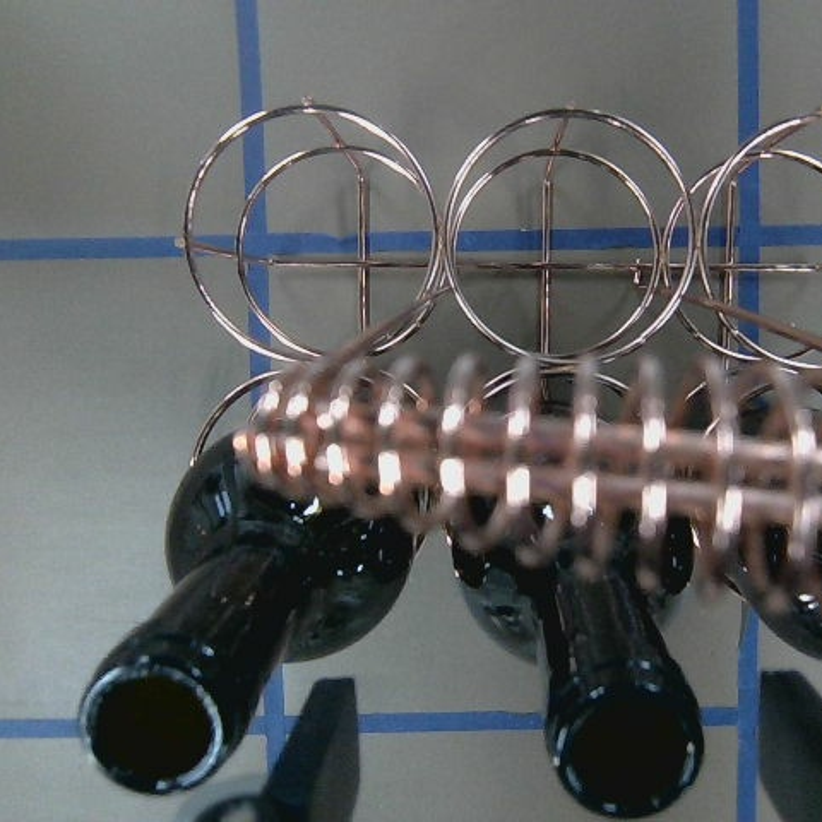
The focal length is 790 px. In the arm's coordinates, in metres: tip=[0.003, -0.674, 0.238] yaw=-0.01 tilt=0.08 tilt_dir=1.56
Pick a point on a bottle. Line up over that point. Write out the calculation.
Bottle: pixel (279, 577)
Going straight down, the gripper lands at: (555, 703)
Gap right in the picture ≈ -0.059 m
Gap up in the picture ≈ 0.022 m
Picture right, in the arm's axes = (cos(yaw), sin(yaw)) = (cos(-0.01), sin(-0.01)) = (1.000, -0.010)
Picture up, in the arm's axes = (-sin(yaw), cos(yaw)) = (0.010, 1.000)
Move = gap right × picture right + gap up × picture up = -0.059 × (1.000, -0.010) + 0.022 × (0.010, 1.000) = (-0.059, 0.023) m
New position = tip + move = (0.003, -0.674) + (-0.059, 0.023) = (-0.056, -0.651) m
Length of the move = √((-0.059)² + 0.023²) = 0.063 m
Lined up before the move (within 0.02 m)? 0.063 ≥ 0.02, so no
